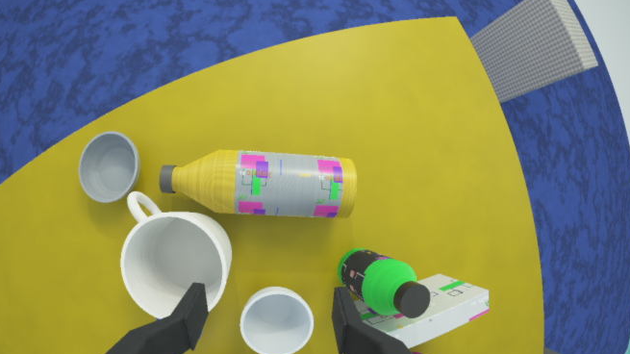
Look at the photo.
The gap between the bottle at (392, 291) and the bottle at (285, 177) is 4.5 centimeters.
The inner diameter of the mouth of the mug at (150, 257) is 9.1 centimeters.
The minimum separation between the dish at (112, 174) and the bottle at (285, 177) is 3.2 centimeters.
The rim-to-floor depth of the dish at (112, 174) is 2.9 centimeters.
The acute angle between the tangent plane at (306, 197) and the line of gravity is 65 degrees.
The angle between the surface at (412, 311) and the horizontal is 0 degrees.
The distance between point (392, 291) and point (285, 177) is 14.3 centimeters.
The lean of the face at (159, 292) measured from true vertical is 1 degree.
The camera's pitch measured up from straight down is 14 degrees.
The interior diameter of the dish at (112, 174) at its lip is 7.6 centimeters.
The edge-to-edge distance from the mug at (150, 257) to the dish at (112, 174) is 1.6 centimeters.
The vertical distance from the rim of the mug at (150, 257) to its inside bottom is 8.9 centimeters.
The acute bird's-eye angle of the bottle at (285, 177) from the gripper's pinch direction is 2 degrees.
